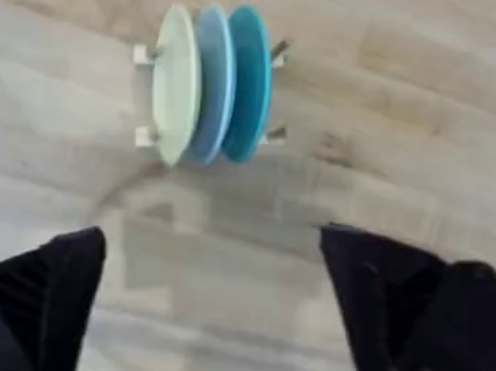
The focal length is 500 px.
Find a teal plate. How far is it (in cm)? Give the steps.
Position in the image: (248, 80)
Edge pixels: (244, 160), (252, 6)
Size in pixels = √((252 − 244)² + (160 − 6)²) = 154 px
True size ≈ 10.3 cm
Distance = focal length × true size ÷ size in pixels = 500 × 10.3 ÷ 154 = 33.4 cm
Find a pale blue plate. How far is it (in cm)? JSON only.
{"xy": [211, 86], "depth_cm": 32.5}
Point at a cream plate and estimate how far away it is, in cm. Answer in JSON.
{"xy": [174, 86], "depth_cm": 35.9}
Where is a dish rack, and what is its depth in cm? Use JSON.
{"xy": [143, 136], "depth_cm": 40.9}
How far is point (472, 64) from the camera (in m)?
0.465
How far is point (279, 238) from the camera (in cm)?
44.7
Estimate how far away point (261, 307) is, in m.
0.447
